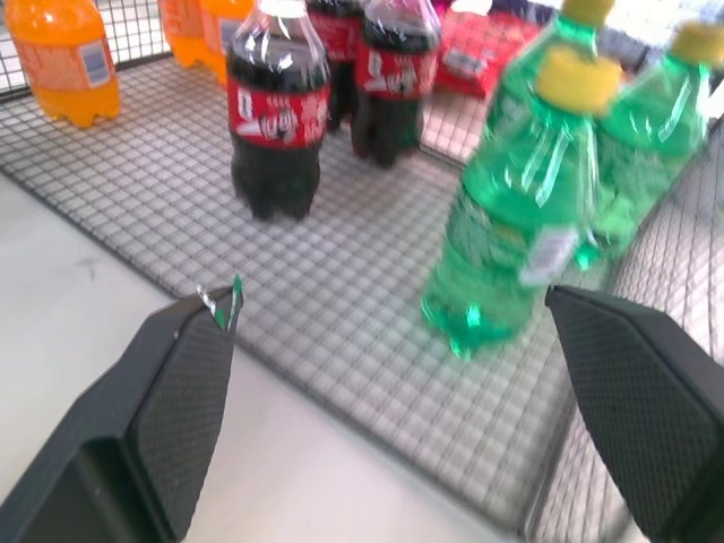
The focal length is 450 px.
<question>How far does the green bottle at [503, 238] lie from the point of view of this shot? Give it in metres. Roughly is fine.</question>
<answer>0.21 m</answer>
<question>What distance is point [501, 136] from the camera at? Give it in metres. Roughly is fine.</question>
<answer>0.20 m</answer>
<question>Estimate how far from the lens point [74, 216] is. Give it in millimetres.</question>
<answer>301 mm</answer>
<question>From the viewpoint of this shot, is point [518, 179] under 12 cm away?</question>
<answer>no</answer>
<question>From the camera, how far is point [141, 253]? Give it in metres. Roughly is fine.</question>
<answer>0.29 m</answer>
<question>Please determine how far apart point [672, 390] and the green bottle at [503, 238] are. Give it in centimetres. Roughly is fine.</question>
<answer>15 cm</answer>
